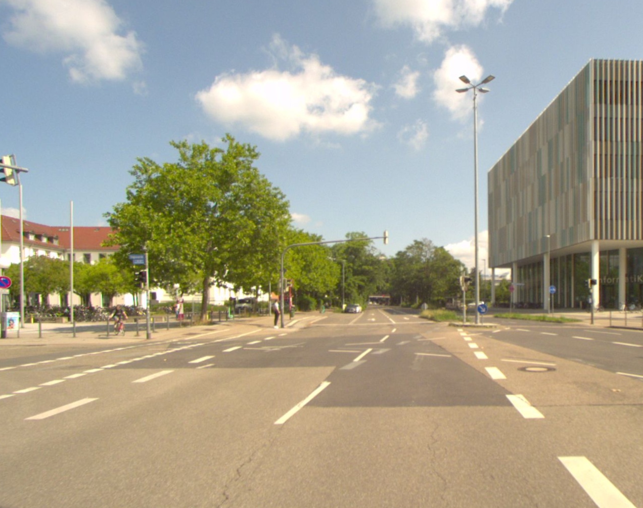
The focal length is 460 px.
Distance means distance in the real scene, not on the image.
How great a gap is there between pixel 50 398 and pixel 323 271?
162ft

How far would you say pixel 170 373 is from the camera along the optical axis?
11391mm

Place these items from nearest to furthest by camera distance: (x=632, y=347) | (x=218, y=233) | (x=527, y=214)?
(x=632, y=347), (x=218, y=233), (x=527, y=214)

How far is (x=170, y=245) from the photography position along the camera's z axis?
26.9 metres

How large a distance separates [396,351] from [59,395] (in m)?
8.75

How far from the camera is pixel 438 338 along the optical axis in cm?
1819

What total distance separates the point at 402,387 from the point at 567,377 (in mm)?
3367

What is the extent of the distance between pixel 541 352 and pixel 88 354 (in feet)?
48.9

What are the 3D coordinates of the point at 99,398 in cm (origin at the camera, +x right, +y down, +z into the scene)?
(-398, 272, 916)

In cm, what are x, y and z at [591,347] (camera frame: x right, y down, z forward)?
(889, 303, 1357)

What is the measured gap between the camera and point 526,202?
2696 inches

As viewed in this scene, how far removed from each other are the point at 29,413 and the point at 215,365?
5.05 metres

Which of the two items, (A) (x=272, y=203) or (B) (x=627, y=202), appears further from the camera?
(B) (x=627, y=202)

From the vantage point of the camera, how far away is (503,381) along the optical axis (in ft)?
27.3

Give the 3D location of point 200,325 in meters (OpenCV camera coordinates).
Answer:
(-7.58, 4.83, 31.81)

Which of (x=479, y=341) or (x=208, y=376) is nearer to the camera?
(x=208, y=376)

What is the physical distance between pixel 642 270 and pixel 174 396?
60871 millimetres

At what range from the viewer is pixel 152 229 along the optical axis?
28.2 metres

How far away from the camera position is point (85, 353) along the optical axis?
1775 cm

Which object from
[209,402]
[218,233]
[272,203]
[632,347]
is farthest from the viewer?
[272,203]

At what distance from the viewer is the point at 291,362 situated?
1288 cm

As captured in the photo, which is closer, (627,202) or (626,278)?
(627,202)

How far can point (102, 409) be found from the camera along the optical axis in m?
8.20
